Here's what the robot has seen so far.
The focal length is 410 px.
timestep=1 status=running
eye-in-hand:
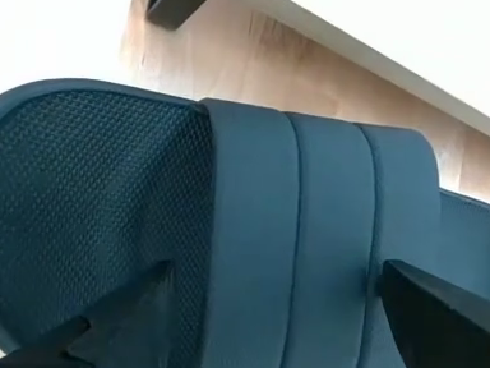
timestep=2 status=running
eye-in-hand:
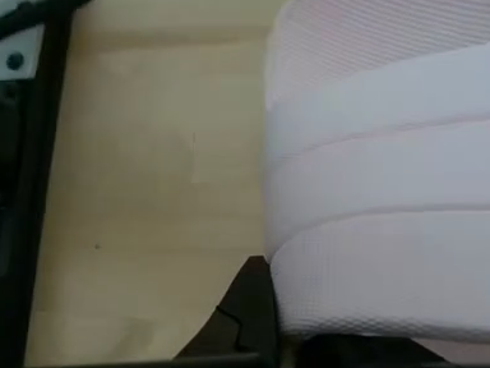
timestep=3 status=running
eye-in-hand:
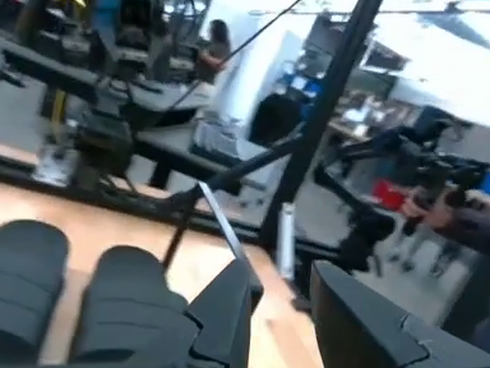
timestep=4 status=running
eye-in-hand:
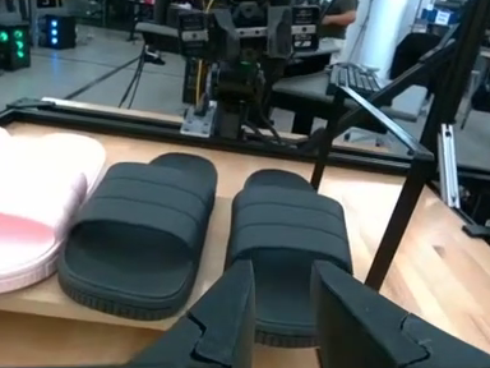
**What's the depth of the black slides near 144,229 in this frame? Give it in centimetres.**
27.3

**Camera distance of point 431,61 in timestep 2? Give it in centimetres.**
9.3

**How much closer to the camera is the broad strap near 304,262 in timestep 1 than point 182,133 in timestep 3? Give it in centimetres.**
114.3

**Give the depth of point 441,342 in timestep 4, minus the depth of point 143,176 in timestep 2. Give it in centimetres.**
-14.9

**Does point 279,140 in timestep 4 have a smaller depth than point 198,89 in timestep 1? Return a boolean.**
false

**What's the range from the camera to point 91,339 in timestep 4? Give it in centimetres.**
29.6

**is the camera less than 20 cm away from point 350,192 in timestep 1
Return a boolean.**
true

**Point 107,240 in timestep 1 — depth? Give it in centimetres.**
9.6

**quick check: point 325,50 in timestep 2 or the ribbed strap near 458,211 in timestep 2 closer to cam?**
ribbed strap near 458,211 in timestep 2

